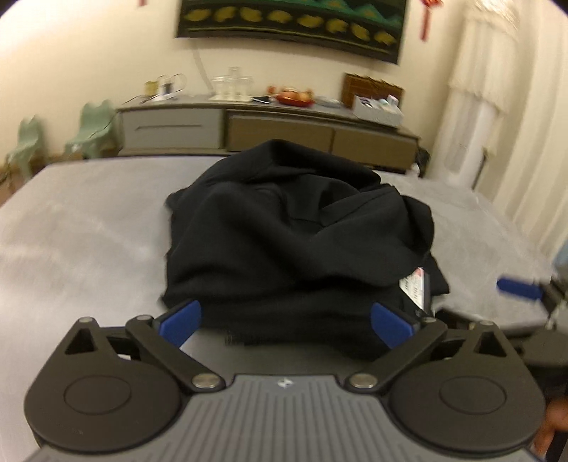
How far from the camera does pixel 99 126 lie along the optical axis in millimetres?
1482

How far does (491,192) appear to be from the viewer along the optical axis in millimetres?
1544

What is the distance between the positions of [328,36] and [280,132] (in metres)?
0.774

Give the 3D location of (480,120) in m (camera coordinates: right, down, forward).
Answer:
(1.427, -0.903, 1.395)

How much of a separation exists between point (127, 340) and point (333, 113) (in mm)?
1670

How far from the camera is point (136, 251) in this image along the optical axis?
0.327 meters

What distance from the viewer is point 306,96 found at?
1571 millimetres

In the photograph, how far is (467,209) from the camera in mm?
630

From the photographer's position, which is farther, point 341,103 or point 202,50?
point 341,103

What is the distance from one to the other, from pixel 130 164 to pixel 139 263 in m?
0.366

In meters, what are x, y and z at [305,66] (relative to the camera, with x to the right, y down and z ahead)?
(0.147, -1.233, 1.554)

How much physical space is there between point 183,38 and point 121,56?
487 millimetres

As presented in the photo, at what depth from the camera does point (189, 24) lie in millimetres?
1195

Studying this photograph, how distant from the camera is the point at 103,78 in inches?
53.94

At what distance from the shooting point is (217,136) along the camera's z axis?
4.781 feet

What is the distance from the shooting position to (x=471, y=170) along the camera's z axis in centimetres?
166.9

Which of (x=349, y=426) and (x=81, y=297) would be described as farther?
(x=81, y=297)

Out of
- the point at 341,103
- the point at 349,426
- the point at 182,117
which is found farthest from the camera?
the point at 341,103

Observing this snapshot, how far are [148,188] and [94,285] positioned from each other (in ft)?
0.829

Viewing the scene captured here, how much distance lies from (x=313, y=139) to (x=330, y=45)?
70.0 cm

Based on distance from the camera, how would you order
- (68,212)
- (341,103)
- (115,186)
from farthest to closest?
(341,103), (115,186), (68,212)

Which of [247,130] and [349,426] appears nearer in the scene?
[349,426]

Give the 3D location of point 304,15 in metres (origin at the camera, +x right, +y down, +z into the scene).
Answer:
(0.132, -1.452, 1.226)
